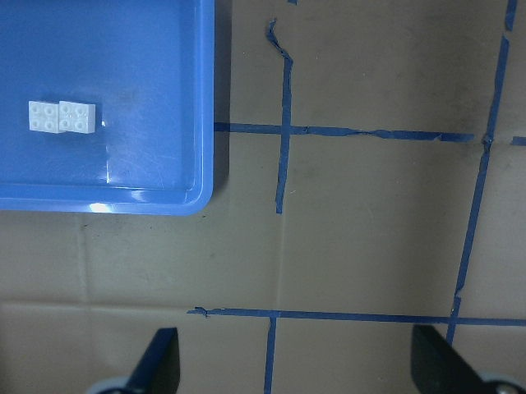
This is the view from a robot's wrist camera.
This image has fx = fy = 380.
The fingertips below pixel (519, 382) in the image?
no
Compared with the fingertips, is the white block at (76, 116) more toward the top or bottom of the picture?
top
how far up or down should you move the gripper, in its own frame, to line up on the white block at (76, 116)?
up 0.116 meters
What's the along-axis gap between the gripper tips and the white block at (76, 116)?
0.272 meters
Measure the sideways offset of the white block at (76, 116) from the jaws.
left 0.219 meters
